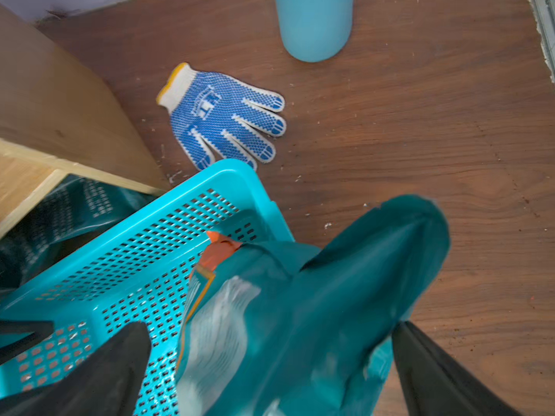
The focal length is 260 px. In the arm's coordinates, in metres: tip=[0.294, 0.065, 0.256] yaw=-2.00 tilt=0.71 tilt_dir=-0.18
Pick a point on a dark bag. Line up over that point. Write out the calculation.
Dark bag: pixel (65, 215)
Where the gripper would land: (305, 281)
Gap right in the picture ≈ -0.279 m
Gap up in the picture ≈ 0.070 m
Picture right, in the arm's axes = (cos(yaw), sin(yaw)) = (cos(-2.00), sin(-2.00)) = (-0.416, -0.909)
Picture up, in the arm's axes = (-sin(yaw), cos(yaw)) = (0.909, -0.416)
Move = gap right * picture right + gap up * picture up = -0.279 * (-0.416, -0.909) + 0.070 * (0.909, -0.416) = (0.180, 0.224) m
Goal = tip + move = (0.294, 0.065) + (0.180, 0.224) = (0.474, 0.289) m
Length of the move = sqrt(0.180^2 + 0.224^2) = 0.287 m
Lined up to begin with (within 0.02 m)? 0.287 >= 0.02, so no
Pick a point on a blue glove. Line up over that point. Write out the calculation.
Blue glove: pixel (223, 118)
Where the gripper would land: (305, 281)
Gap right in the picture ≈ -0.116 m
Gap up in the picture ≈ 0.215 m
Picture right, in the arm's axes = (cos(yaw), sin(yaw)) = (cos(-2.00), sin(-2.00)) = (-0.416, -0.909)
Picture up, in the arm's axes = (-sin(yaw), cos(yaw)) = (0.909, -0.416)
Move = gap right * picture right + gap up * picture up = -0.116 * (-0.416, -0.909) + 0.215 * (0.909, -0.416) = (0.244, 0.016) m
Goal = tip + move = (0.294, 0.065) + (0.244, 0.016) = (0.538, 0.081) m
Length of the move = sqrt(0.244^2 + 0.016^2) = 0.245 m
Lined up to begin with (within 0.02 m)? 0.245 >= 0.02, so no
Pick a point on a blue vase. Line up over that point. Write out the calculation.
Blue vase: pixel (313, 13)
Where the gripper would land: (305, 281)
Gap right in the picture ≈ 0.020 m
Gap up in the picture ≈ 0.284 m
Picture right, in the arm's axes = (cos(yaw), sin(yaw)) = (cos(-2.00), sin(-2.00)) = (-0.416, -0.909)
Picture up, in the arm's axes = (-sin(yaw), cos(yaw)) = (0.909, -0.416)
Move = gap right * picture right + gap up * picture up = 0.020 * (-0.416, -0.909) + 0.284 * (0.909, -0.416) = (0.250, -0.136) m
Goal = tip + move = (0.294, 0.065) + (0.250, -0.136) = (0.544, -0.071) m
Length of the move = sqrt(0.250^2 + (-0.136)^2) = 0.285 m
Lined up to begin with (within 0.02 m)? 0.285 >= 0.02, so no
